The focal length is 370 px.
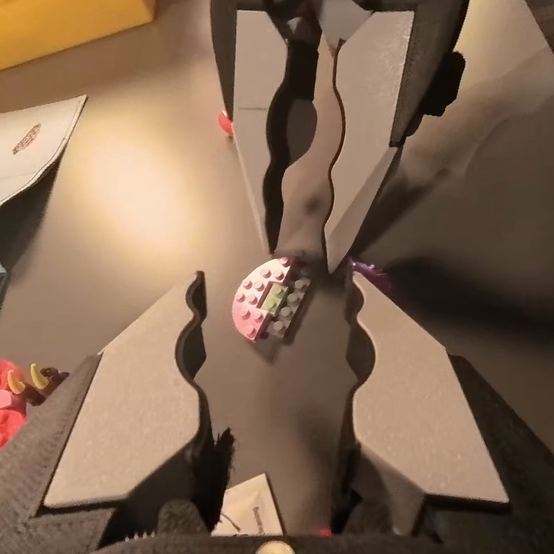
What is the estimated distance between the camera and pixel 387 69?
13.9 cm

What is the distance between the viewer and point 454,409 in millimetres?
75

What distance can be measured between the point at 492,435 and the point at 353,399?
0.03 meters

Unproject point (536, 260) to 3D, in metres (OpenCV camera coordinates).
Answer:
(0.117, -0.006, 0.167)

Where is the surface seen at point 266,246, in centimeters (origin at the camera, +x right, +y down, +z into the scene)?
(-0.5, -1.5, 19.4)

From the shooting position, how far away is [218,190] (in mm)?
241

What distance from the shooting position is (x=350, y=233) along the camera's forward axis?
171 millimetres

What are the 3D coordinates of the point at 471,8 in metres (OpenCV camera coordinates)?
(0.134, -0.182, 0.274)

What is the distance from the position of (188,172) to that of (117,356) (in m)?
0.19

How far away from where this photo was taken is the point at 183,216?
9.31 inches

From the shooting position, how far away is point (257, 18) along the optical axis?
0.16 m

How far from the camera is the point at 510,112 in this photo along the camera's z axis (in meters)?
0.22

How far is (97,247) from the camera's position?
24.0cm

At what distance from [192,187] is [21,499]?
0.695 feet

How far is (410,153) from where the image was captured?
0.22 metres

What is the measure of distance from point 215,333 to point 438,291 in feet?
0.36
